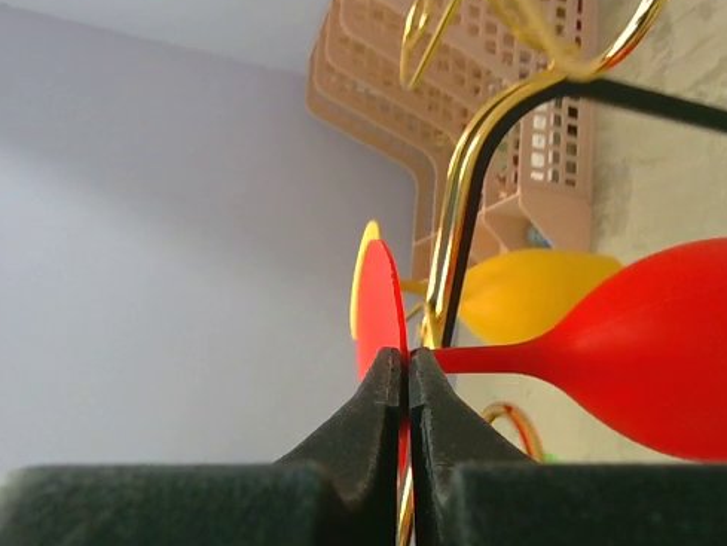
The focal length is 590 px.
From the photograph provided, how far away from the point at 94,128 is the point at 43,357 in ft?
1.064

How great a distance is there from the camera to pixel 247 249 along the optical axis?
2.912 ft

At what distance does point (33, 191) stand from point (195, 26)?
31.7cm

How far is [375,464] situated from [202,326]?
81.6 centimetres

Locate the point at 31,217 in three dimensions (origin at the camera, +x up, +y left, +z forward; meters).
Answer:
(0.074, 0.447, 0.824)

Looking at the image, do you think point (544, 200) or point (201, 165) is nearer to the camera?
point (544, 200)

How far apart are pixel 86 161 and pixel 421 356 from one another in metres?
0.837

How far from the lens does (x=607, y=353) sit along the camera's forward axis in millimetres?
173

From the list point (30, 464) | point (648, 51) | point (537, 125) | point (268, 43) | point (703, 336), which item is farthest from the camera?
point (268, 43)

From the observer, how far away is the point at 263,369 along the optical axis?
870 millimetres

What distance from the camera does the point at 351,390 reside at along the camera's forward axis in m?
0.897

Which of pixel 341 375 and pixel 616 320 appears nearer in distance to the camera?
pixel 616 320

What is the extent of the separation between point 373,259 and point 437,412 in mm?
85

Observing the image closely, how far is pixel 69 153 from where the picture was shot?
845mm

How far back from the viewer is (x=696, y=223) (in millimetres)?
464

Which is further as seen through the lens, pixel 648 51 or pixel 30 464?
pixel 30 464

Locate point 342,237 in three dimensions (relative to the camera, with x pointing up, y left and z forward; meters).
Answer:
(0.055, 0.031, 0.925)

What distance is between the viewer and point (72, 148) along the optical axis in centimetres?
84.7

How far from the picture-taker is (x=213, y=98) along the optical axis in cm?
90.3

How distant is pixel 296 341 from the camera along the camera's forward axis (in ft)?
2.911

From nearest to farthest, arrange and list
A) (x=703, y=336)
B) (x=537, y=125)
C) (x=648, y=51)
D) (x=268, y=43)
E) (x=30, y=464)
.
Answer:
(x=703, y=336) → (x=648, y=51) → (x=537, y=125) → (x=30, y=464) → (x=268, y=43)

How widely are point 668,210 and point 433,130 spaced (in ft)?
1.328

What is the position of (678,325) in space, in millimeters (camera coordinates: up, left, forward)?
(-16, -95, 168)
